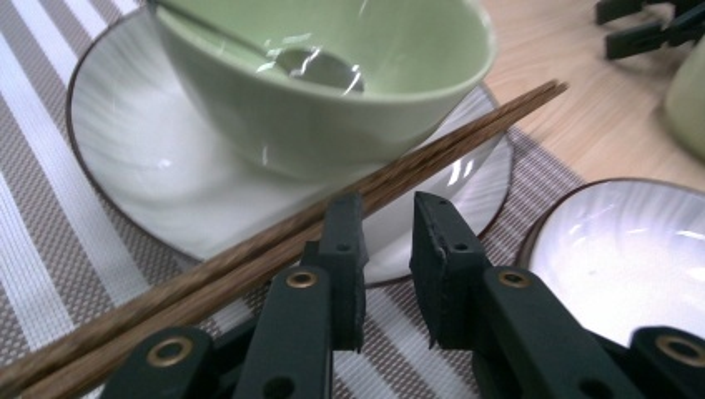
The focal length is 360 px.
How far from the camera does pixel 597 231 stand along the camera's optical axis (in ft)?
0.52

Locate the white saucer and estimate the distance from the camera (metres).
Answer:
(123, 167), 0.131 metres

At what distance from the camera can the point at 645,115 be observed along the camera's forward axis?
0.939 ft

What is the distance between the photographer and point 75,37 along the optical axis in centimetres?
19.1

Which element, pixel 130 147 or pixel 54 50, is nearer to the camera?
pixel 130 147

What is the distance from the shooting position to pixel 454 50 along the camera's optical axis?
0.15m

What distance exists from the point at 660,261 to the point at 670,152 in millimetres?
147

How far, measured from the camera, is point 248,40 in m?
0.17

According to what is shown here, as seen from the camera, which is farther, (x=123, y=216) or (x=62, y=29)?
(x=62, y=29)

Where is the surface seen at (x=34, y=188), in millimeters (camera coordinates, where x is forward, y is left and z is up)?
(137, 122, 4)

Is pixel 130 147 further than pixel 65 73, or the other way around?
pixel 65 73

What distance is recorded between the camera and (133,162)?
138 mm

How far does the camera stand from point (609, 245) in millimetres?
160

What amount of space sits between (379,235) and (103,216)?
109 mm

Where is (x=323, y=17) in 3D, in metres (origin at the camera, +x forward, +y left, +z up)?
(0.181, 0.015, 0.091)

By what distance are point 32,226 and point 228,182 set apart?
0.07 metres

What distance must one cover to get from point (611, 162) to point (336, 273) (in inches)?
9.52

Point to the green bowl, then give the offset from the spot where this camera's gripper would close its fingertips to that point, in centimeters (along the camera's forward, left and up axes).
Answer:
(331,123), offset (-1.3, 1.6, 2.9)

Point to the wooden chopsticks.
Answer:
[273, 250]

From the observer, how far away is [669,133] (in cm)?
27.8
